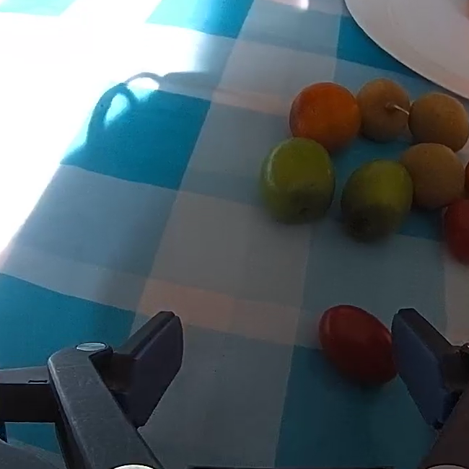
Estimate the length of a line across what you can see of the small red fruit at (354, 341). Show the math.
True span ~ 2.8 cm
Edge pixels: (350, 305), (361, 386)
Span in the image = sqrt((361 - 350)**2 + (386 - 305)**2) = 82 px
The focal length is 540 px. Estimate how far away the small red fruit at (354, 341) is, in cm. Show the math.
Distance = focal length * true span / span in the image = 540 * 2.8 / 82 = 18.4 cm
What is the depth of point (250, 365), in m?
0.176
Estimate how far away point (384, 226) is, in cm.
20.7
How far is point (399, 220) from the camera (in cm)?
20.9
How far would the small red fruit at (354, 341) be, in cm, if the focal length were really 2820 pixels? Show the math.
Distance = focal length * true span / span in the image = 2820 * 2.8 / 82 = 96.3 cm
